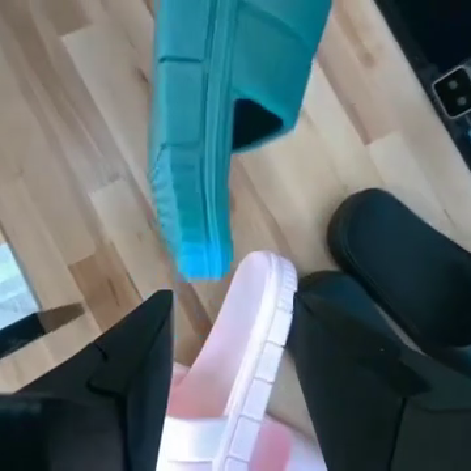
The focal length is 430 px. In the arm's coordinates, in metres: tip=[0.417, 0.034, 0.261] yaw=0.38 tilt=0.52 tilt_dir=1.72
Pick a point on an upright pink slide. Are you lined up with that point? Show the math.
Upright pink slide: at (230, 366)
Going straight down, the gripper lands at: (176, 307)
Gap right in the image: about 0.033 m
Gap up in the image: about -0.040 m
Image right, in the arm's axes = (cos(yaw), sin(yaw)) = (cos(0.38), sin(0.38)) = (0.929, 0.371)
Image up, in the arm's axes = (-sin(yaw), cos(yaw)) = (-0.371, 0.929)
Move = gap right * image right + gap up * image up = 0.033 * (0.929, 0.371) + (-0.040) * (-0.371, 0.929) = (0.045, -0.025) m
Target = tip + move = (0.417, 0.034) + (0.045, -0.025) = (0.462, 0.009) m
Length of the move = sqrt(0.045^2 + (-0.025)^2) = 0.051 m
Lined up (within 0.02 m)? 0.051 >= 0.02, so no
